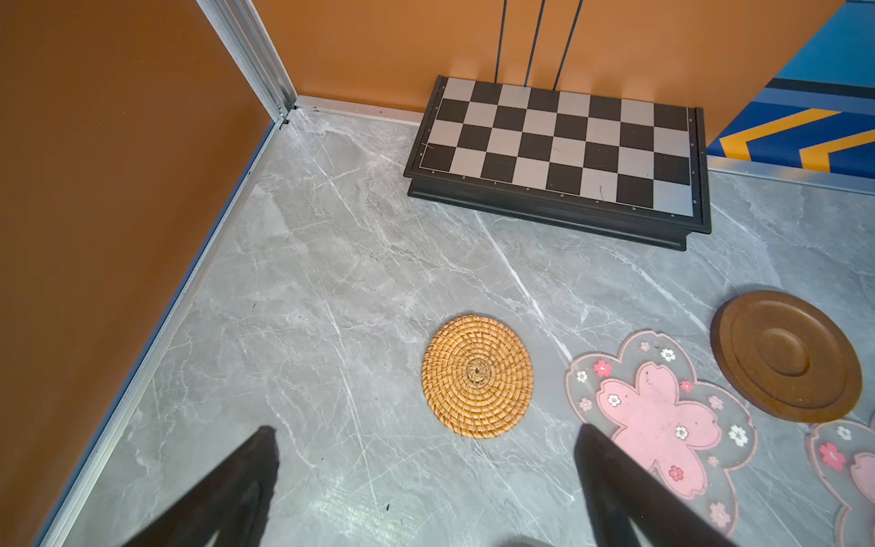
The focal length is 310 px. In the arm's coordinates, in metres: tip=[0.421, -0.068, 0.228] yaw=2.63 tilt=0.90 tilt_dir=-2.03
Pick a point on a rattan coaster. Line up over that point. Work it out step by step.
Rattan coaster: at (478, 376)
Where the gripper would land: (438, 429)
Gap right in the image ≈ 0.040 m
Gap up in the image ≈ 0.044 m
Image right, in the arm's axes = (cos(yaw), sin(yaw)) = (cos(2.63), sin(2.63)) = (-0.872, 0.490)
Image up, in the arm's axes = (-sin(yaw), cos(yaw)) = (-0.490, -0.872)
Move = gap right × image right + gap up × image up = 0.040 × (-0.872, 0.490) + 0.044 × (-0.490, -0.872) = (-0.056, -0.019) m
Target = tip + move = (0.421, -0.068) + (-0.056, -0.019) = (0.365, -0.087) m
Length of the move = √((-0.056)² + (-0.019)²) = 0.059 m
Lined up already (within 0.02 m)? 0.059 ≥ 0.02, so no
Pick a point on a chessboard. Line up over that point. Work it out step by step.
Chessboard: at (559, 146)
Where the gripper would land: (438, 429)
Gap right in the image ≈ 0.146 m
Gap up in the image ≈ 0.273 m
Image right, in the arm's axes = (cos(yaw), sin(yaw)) = (cos(2.63), sin(2.63)) = (-0.872, 0.490)
Image up, in the arm's axes = (-sin(yaw), cos(yaw)) = (-0.490, -0.872)
Move = gap right × image right + gap up × image up = 0.146 × (-0.872, 0.490) + 0.273 × (-0.490, -0.872) = (-0.261, -0.167) m
Target = tip + move = (0.421, -0.068) + (-0.261, -0.167) = (0.160, -0.235) m
Length of the move = √((-0.261)² + (-0.167)²) = 0.310 m
Lined up already (within 0.02 m)? 0.310 ≥ 0.02, so no
